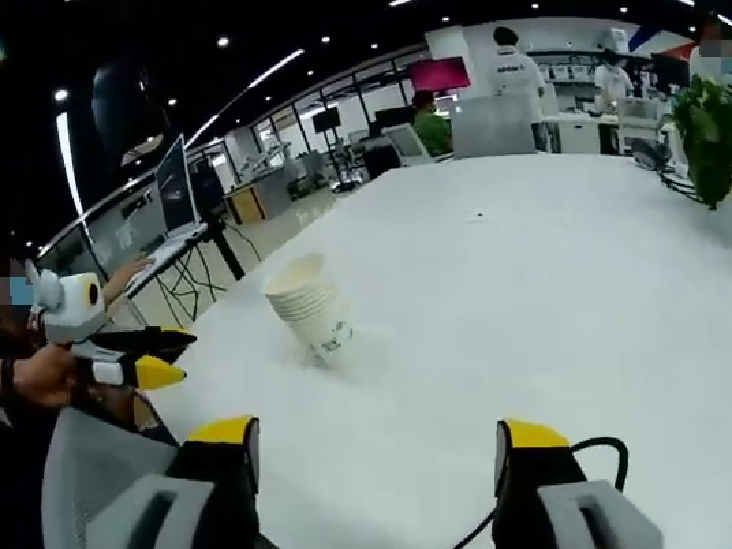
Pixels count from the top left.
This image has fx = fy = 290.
How far into the scene is the point at (x=466, y=271), counting from the camera, in metres? Digits only.
Answer: 0.395
Give me the range from the camera to the point at (x=187, y=183). I need it in metres. Digits only.
Answer: 0.574
Estimate the camera's range to the point at (x=348, y=264). I need it in metres. Digits only.
Answer: 0.538
